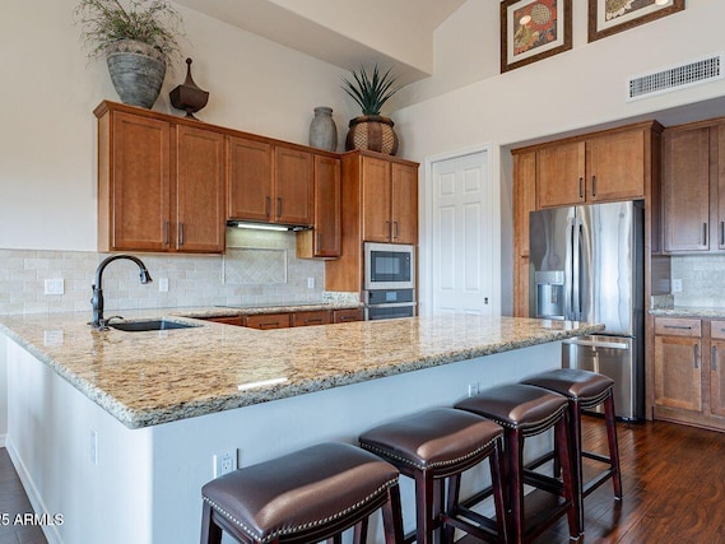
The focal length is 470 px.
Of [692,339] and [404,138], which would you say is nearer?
[692,339]

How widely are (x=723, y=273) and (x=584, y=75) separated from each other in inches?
79.2

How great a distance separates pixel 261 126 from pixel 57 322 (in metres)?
2.63

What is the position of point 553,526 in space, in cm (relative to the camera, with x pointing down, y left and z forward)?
(117, -88, 214)

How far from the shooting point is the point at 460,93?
15.9 ft

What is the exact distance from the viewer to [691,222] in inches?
147

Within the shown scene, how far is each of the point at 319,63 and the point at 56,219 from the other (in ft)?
9.85

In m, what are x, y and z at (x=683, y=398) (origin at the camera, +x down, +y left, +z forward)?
(0.98, -2.50, 3.57)

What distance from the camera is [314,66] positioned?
16.6ft

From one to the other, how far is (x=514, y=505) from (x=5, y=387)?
137 inches

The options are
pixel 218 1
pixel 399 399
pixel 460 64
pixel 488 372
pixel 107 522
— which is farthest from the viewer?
pixel 460 64

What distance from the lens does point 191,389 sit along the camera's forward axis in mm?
1119

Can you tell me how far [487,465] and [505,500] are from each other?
1.36 feet

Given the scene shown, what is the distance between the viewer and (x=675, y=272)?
160 inches

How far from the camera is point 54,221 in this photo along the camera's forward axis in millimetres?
3541

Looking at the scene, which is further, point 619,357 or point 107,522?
point 619,357

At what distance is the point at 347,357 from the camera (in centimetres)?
152

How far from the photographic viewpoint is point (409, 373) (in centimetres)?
187

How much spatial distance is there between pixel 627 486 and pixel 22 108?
15.0 feet

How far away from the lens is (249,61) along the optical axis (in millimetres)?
4559

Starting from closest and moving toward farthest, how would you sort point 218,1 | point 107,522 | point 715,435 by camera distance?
point 107,522, point 715,435, point 218,1

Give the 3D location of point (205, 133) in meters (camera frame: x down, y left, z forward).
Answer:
(-1.15, 1.29, 3.96)

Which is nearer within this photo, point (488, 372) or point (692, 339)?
point (488, 372)
